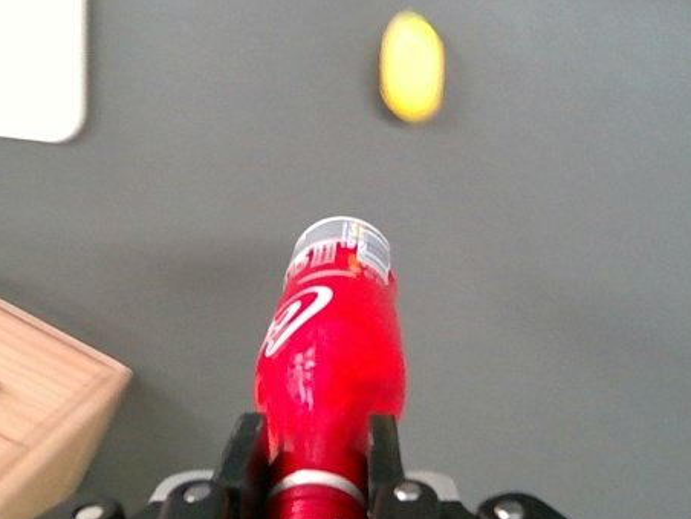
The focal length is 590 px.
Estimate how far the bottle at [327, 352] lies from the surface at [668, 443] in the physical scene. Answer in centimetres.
57 centimetres
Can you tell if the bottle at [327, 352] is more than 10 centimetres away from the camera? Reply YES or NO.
YES
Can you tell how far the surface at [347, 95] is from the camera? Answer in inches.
21 inches
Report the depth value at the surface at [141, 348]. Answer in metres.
0.60 metres
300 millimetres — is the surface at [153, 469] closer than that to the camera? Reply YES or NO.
NO
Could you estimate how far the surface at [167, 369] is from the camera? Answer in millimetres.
603 millimetres
